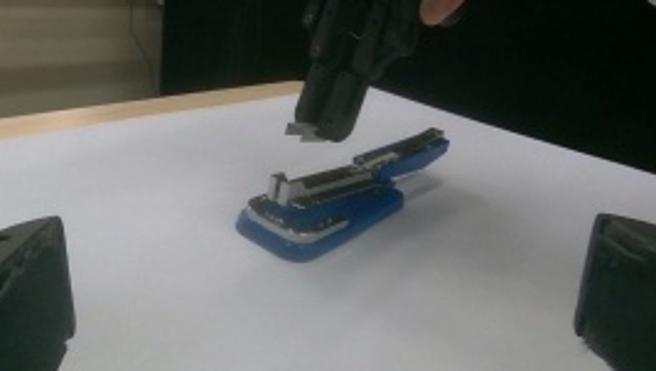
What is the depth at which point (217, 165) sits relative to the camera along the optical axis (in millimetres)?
415

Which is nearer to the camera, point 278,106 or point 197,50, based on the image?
point 278,106

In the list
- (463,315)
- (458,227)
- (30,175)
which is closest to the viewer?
(463,315)

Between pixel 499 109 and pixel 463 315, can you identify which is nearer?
pixel 463 315

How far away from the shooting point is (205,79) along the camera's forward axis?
1.65 m

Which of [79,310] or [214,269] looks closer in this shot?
[79,310]

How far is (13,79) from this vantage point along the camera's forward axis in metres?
1.55

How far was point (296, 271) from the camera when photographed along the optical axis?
0.983 feet

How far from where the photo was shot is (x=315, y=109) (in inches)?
12.18

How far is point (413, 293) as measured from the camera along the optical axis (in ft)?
0.99

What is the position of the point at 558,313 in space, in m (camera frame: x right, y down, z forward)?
(0.130, 0.073, 0.317)

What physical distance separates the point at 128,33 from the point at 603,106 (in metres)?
1.52

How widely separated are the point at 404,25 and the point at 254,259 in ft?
0.50

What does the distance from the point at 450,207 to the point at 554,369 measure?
0.17 metres

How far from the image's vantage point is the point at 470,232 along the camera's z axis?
392 millimetres

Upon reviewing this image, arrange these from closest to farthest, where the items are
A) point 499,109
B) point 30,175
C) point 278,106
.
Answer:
point 30,175, point 278,106, point 499,109

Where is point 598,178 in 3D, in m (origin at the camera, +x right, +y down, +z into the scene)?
(0.268, -0.007, 0.566)

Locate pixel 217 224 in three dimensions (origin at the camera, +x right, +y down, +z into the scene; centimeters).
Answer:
(-7.0, 2.5, 33.0)

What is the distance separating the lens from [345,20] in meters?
0.31

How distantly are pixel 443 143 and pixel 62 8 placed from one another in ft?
5.09

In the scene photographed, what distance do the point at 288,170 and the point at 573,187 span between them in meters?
0.28

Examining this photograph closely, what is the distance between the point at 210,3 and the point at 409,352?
1.50m

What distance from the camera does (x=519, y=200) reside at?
468 millimetres
